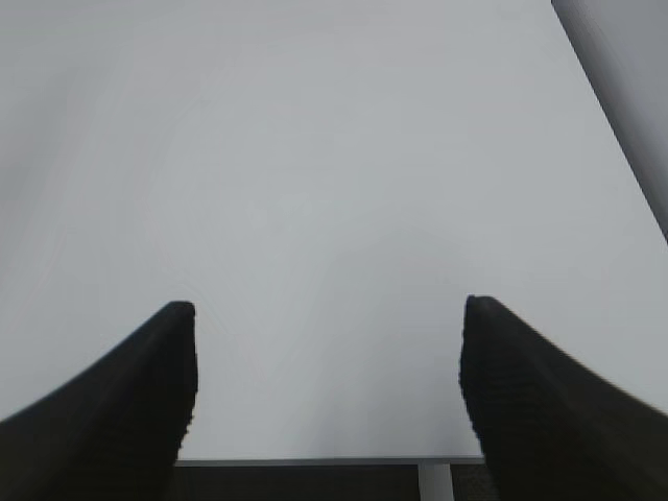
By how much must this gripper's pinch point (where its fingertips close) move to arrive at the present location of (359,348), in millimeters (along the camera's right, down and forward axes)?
(18, 62, 261)

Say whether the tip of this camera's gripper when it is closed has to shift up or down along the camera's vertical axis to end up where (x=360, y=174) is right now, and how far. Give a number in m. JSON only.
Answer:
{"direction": "up", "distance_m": 0.079}

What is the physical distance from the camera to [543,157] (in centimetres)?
49.6

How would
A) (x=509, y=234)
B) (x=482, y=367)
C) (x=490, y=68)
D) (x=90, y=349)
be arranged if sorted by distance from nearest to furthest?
(x=482, y=367)
(x=90, y=349)
(x=509, y=234)
(x=490, y=68)

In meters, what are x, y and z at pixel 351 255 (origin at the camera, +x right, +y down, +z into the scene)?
(0.012, 0.020, 0.433)

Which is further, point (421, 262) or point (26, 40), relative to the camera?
point (26, 40)

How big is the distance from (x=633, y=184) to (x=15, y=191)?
0.576 m

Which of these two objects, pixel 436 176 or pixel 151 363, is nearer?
pixel 151 363

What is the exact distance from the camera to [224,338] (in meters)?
0.389

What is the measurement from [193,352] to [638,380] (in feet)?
1.165

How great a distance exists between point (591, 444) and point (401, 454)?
29.7cm

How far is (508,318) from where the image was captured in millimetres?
105

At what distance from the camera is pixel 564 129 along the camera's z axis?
0.519 m

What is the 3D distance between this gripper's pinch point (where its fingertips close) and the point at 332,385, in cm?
25.9

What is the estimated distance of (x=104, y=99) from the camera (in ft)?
1.865

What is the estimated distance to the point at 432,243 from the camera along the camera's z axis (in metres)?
0.438

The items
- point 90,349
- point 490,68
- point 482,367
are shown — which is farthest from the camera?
point 490,68

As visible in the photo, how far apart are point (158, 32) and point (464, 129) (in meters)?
0.403

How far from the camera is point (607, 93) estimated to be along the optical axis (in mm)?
556

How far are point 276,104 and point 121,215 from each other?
0.200 meters

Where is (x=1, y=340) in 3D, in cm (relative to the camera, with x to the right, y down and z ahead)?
(-25.5, 8.4, 39.4)

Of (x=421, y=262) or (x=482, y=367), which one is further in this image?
(x=421, y=262)

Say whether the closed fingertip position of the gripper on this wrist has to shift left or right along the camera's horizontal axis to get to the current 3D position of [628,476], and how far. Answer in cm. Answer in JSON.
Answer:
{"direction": "right", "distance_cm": 3.4}

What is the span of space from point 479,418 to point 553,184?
41.1 centimetres

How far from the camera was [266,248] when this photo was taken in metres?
0.440

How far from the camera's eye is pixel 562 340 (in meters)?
0.382

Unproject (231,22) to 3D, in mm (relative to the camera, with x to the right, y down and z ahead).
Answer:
(-135, -267, 659)
